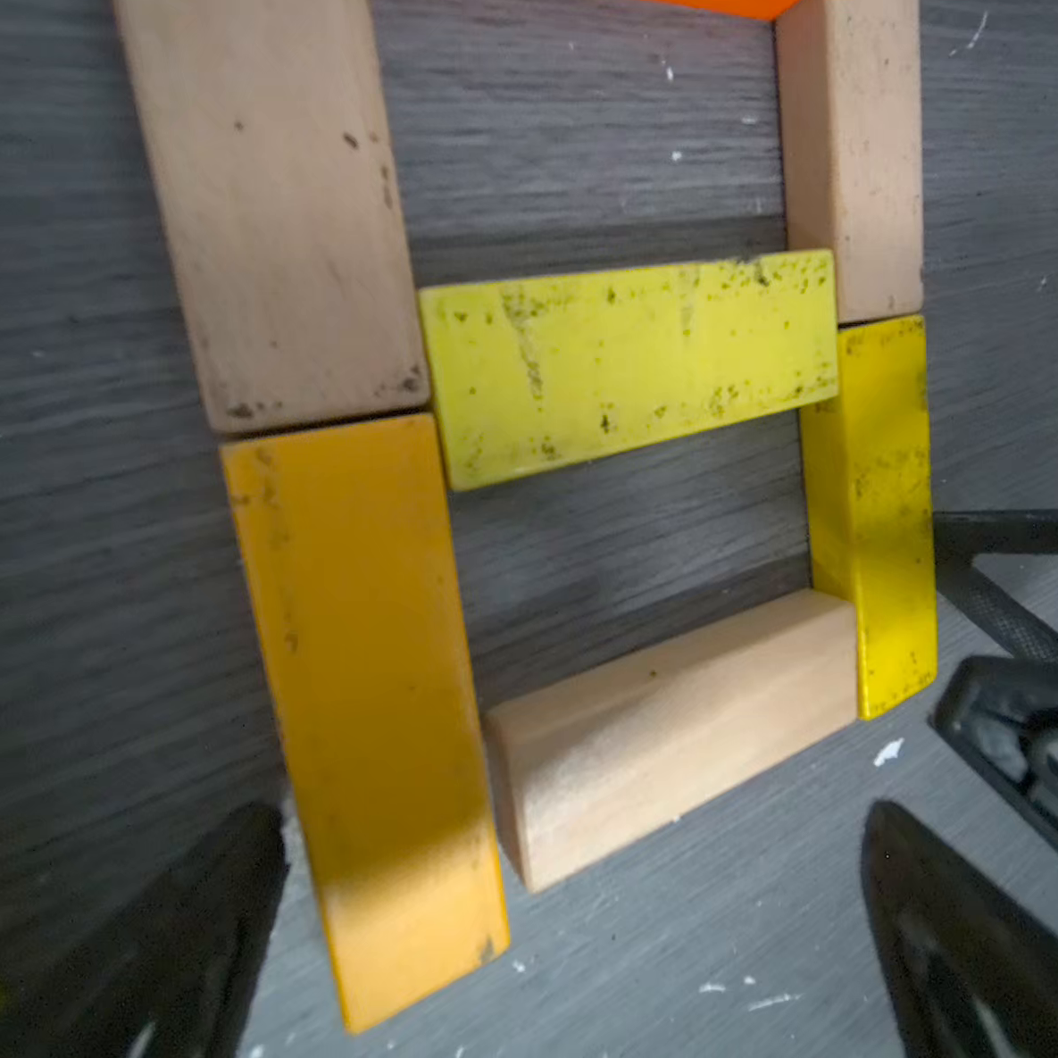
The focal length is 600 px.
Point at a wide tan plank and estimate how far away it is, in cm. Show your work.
Location: (251, 62)
Opposite edges: (162, 213), (395, 176)
Apparent span = √((395 - 162)² + (213 - 176)²) = 236 px
Actual span ≈ 3.0 cm
Distance from the camera = focal length × actual span / apparent span = 600 × 3.0 / 236 = 7.6 cm
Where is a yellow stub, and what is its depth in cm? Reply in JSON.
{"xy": [584, 368], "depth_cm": 10.4}
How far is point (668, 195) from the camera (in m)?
0.122
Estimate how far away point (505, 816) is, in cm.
11.1
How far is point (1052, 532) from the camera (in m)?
0.148
